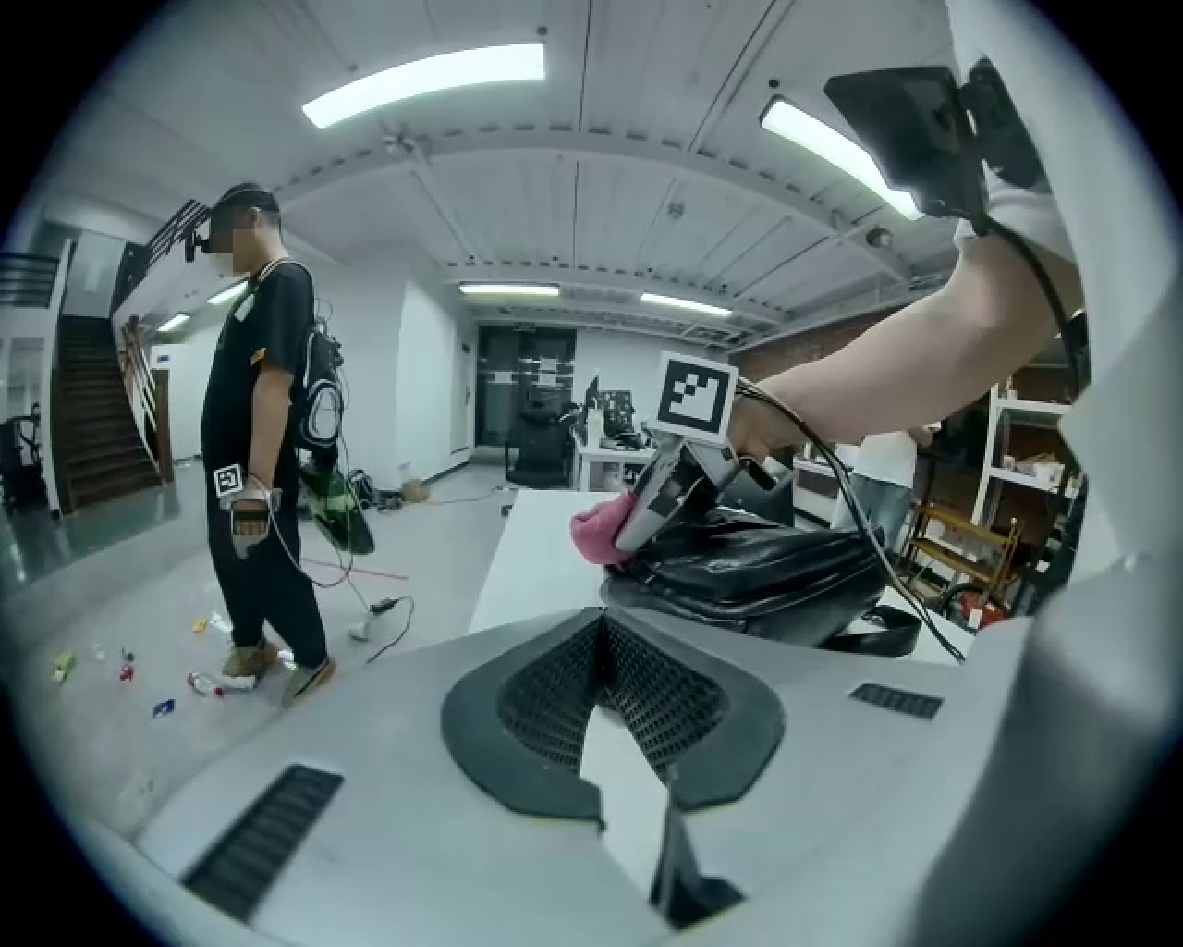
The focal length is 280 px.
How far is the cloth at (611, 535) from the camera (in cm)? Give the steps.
True span ≈ 5.9 cm
Edge pixels: (597, 506), (624, 559)
Apparent span = √((624 − 597)² + (559 − 506)²) = 59 px
Distance = focal length × true span / apparent span = 280 × 5.9 / 59 = 28.0 cm
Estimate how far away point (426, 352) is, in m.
2.981
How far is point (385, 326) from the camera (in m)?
2.308
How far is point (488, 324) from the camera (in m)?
4.433
